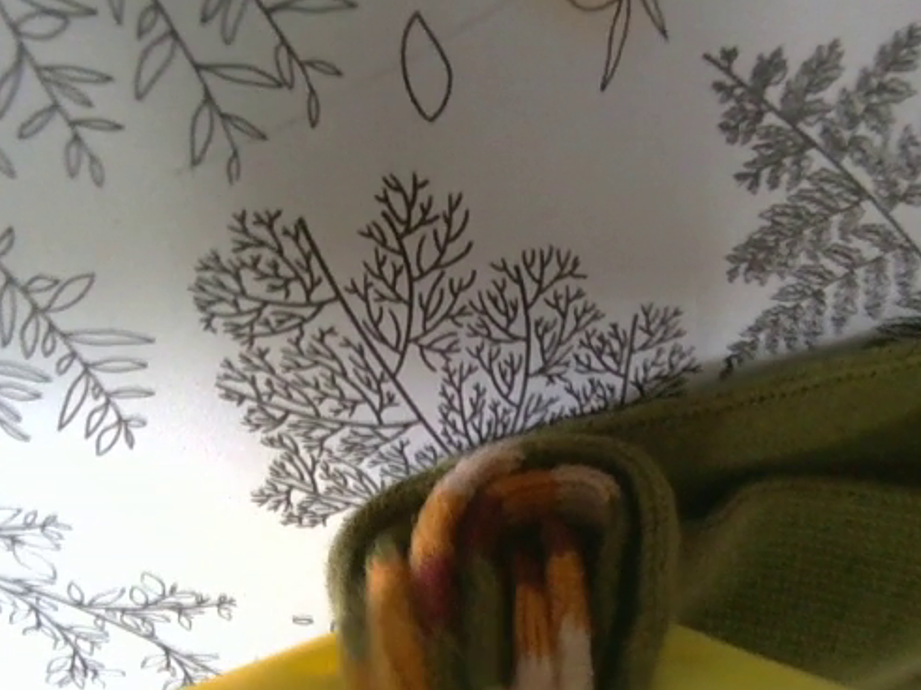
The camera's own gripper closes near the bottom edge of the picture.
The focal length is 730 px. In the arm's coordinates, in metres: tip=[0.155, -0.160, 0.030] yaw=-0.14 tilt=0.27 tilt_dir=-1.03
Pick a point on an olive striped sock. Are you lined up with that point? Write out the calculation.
Olive striped sock: at (514, 634)
Where the gripper would land: (481, 541)
Offset right in the image ≈ -0.001 m
Offset up in the image ≈ 0.019 m (measured parallel to the ground, though from here the point appears below the landing spot)
Image right, in the arm's axes = (cos(yaw), sin(yaw)) = (cos(-0.14), sin(-0.14)) = (0.990, -0.140)
Image up, in the arm's axes = (-sin(yaw), cos(yaw)) = (0.140, 0.990)
Move = offset right × image right + offset up × image up = -0.001 × (0.990, -0.140) + 0.019 × (0.140, 0.990) = (0.002, 0.019) m
Target = tip + move = (0.155, -0.160) + (0.002, 0.019) = (0.157, -0.141) m
Distance to move = √(0.002² + 0.019²) = 0.019 m
Lined up (within 0.02 m)? 0.019 < 0.02, so yes
